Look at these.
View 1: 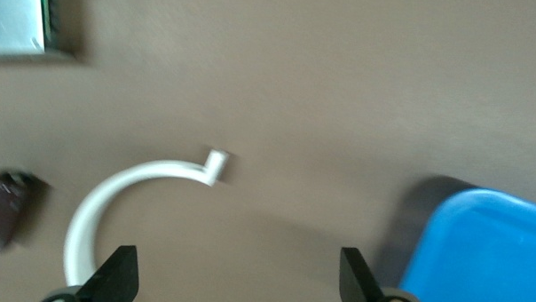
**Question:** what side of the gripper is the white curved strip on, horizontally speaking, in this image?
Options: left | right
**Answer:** left

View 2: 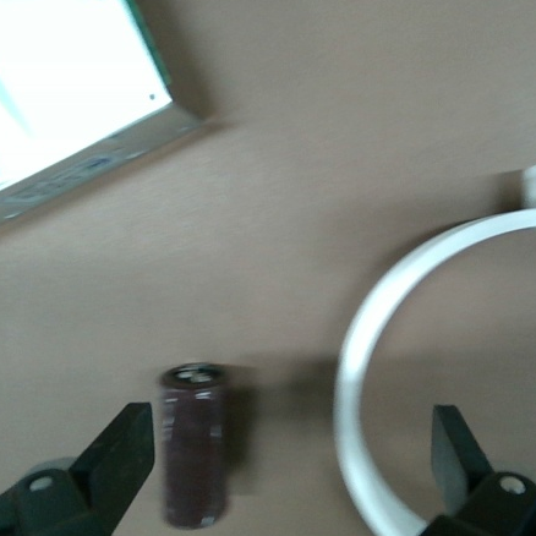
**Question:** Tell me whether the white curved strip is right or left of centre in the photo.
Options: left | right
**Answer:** right

